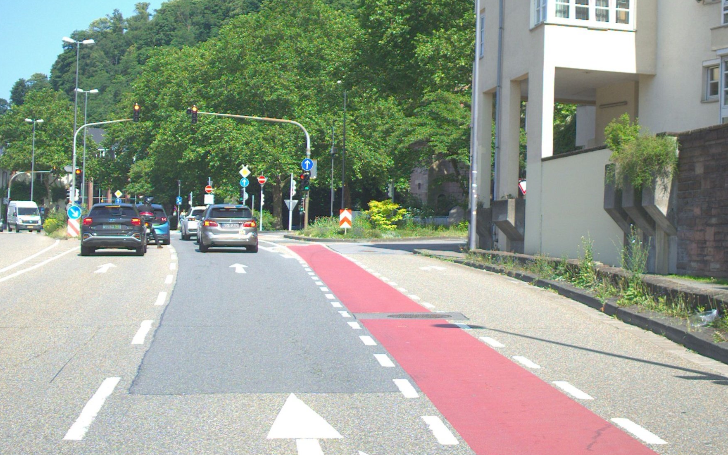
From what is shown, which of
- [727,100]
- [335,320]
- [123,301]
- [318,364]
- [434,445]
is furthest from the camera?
[727,100]

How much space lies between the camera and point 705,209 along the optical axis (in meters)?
28.6

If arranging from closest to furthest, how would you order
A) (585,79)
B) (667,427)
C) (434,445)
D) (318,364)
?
(434,445)
(667,427)
(318,364)
(585,79)

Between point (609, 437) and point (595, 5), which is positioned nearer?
point (609, 437)

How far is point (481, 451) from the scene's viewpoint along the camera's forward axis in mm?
8687

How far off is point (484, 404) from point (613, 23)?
3110cm

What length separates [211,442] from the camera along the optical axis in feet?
29.3

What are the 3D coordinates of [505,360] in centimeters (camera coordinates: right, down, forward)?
(136, 127, 1364)

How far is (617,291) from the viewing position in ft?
72.8

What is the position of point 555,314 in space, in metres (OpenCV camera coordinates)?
(2.69, 1.22, 19.96)

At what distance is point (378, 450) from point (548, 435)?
1.22m

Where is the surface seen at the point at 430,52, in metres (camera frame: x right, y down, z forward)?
(3.57, -9.38, 76.38)

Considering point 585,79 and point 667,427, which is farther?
point 585,79

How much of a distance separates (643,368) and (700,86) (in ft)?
90.4

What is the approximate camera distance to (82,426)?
367 inches

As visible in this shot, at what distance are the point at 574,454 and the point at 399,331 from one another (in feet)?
26.6

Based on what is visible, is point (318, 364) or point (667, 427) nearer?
point (667, 427)

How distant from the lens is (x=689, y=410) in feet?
34.5

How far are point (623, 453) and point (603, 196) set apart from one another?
1056 inches

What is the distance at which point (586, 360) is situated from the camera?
13801mm

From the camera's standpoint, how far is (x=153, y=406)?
10497 mm

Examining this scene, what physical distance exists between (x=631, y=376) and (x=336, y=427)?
391 cm

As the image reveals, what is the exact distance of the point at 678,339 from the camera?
16109mm
